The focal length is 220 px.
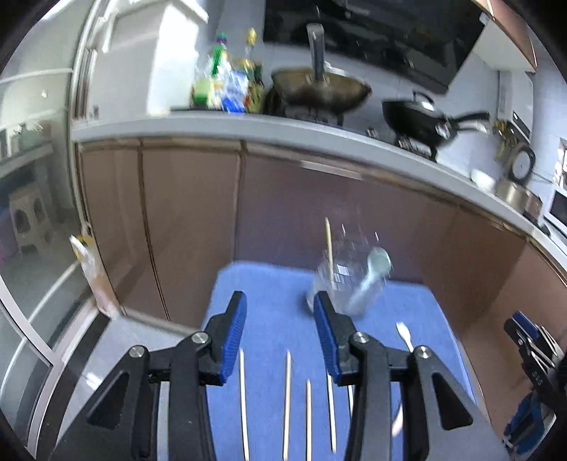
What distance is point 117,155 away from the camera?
1.320 feet

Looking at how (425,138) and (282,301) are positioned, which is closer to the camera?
(282,301)

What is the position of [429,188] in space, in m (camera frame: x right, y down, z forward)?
(0.345, -0.117, 0.410)

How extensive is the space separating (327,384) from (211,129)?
1.659 ft

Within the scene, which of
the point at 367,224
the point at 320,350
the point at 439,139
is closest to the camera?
the point at 320,350

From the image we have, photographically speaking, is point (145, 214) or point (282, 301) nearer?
point (282, 301)

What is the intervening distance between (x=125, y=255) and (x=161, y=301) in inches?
8.09

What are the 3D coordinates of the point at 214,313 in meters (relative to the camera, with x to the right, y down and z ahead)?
(-0.128, 0.145, 0.390)

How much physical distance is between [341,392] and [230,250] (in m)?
0.400

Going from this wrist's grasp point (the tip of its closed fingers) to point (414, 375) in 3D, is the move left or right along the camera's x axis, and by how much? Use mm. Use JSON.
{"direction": "right", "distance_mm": 50}

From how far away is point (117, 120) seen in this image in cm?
35.2

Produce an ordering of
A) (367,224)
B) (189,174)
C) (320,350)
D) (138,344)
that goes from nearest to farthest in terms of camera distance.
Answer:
(320,350) < (189,174) < (367,224) < (138,344)

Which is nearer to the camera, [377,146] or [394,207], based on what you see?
[377,146]

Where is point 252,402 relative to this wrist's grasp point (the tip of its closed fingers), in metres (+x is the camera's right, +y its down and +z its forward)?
(-0.041, 0.206, 0.122)

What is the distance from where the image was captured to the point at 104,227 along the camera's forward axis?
51.1cm

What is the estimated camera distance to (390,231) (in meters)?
0.477

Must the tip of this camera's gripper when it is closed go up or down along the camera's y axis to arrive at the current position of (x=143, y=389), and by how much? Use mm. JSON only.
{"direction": "down", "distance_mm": 17}

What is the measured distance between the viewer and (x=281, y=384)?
287 mm

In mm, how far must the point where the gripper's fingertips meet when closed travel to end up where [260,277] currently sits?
374

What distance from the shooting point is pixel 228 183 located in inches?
17.28

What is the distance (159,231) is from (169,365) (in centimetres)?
52.7

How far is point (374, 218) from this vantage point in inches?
18.25

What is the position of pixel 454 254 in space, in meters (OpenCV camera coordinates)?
(0.526, 0.048, 0.503)

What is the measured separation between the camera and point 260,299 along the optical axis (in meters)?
0.441

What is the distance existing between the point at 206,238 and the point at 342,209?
0.326 m

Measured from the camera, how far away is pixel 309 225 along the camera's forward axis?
0.481m

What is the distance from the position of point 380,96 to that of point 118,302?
1446 mm
